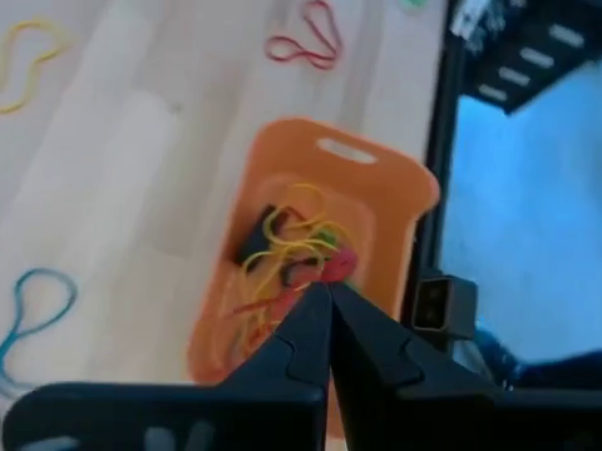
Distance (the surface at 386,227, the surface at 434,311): 8 centimetres
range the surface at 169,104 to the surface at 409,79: 25 centimetres
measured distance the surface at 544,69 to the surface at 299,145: 46 centimetres
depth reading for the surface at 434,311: 32 centimetres
